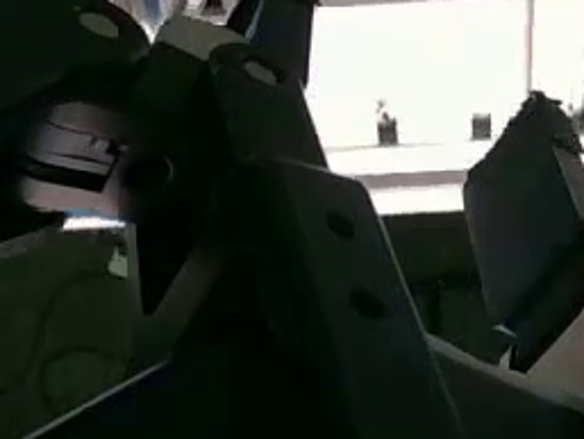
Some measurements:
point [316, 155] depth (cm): 10.2
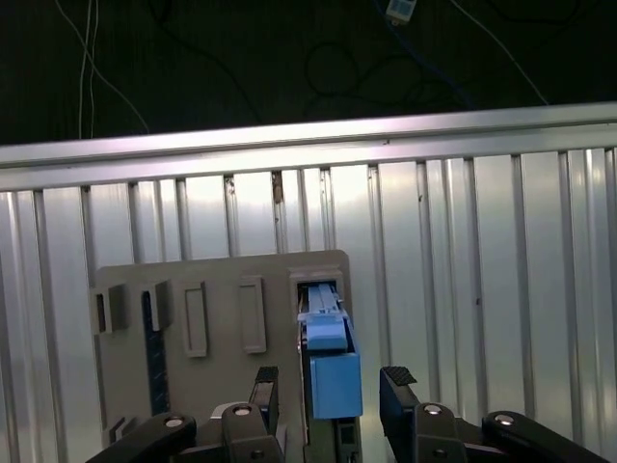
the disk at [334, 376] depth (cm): 15.7
